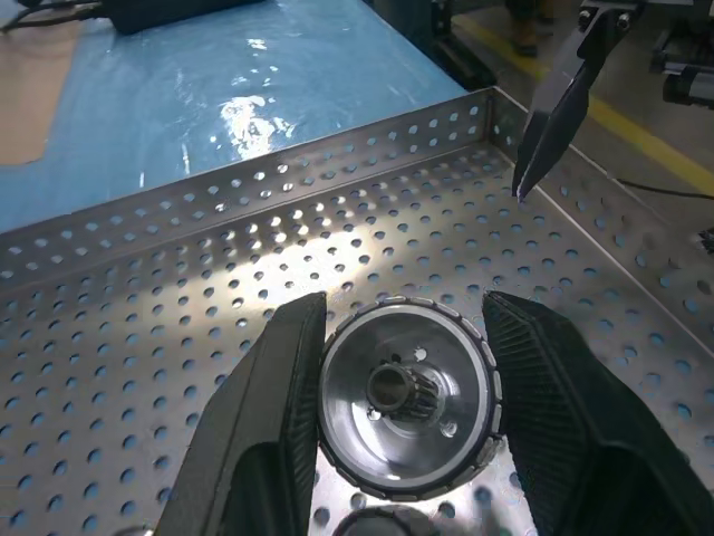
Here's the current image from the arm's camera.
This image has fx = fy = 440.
Check whether the distance from the camera to the spot at pixel (592,313) is below 460 millimetres.
a: Yes b: No
Answer: a
I'm wondering how far the spot at pixel (324,66) is from the short silvery metal roller at pixel (408,400).
a: 1325 millimetres b: 402 millimetres c: 730 millimetres d: 2407 millimetres
Answer: b
Estimate the true distance between the spot at pixel (494,262) and the spot at pixel (302,29).
a: 1532 millimetres b: 977 millimetres c: 624 millimetres d: 398 millimetres
Answer: d
